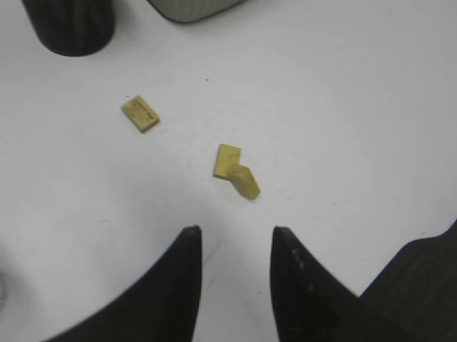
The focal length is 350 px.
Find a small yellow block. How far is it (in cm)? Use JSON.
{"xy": [137, 110], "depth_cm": 33.3}
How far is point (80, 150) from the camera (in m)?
0.32
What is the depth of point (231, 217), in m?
0.33
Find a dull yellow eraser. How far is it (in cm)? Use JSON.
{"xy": [240, 174], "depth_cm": 31.3}
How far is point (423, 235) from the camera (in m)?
0.37
